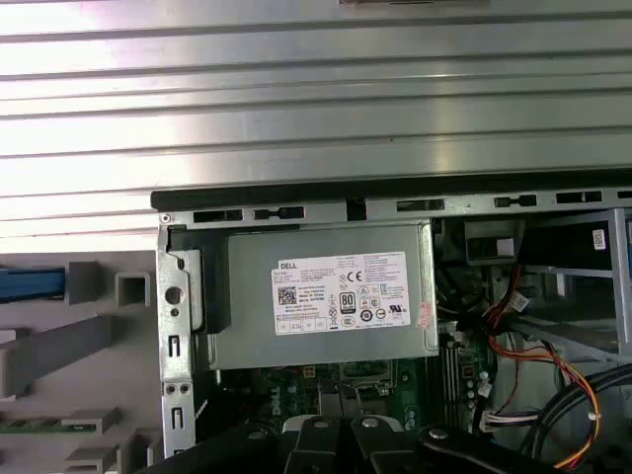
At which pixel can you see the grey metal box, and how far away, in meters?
(341,292), 0.222 meters

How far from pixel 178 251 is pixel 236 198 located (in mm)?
42

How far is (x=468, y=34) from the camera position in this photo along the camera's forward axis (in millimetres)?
390

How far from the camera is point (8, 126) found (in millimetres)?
378

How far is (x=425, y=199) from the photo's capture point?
0.216 meters

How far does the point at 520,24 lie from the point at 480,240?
296mm

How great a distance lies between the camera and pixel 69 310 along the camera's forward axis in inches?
14.41

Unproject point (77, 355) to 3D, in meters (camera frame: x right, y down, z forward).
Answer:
(-0.194, 0.093, 0.314)

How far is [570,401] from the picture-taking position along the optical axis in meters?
0.293

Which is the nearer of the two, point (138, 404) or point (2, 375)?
point (2, 375)

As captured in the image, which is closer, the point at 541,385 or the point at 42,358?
the point at 42,358

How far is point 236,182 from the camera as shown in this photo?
1.250 feet

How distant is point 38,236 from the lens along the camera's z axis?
376 millimetres

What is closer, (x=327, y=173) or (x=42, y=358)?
(x=42, y=358)

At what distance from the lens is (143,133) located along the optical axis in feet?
1.248

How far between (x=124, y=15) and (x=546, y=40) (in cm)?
42.4

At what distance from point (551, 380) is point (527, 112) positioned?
25.9 cm

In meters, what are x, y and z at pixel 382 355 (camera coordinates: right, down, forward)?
(0.038, 0.065, 0.222)
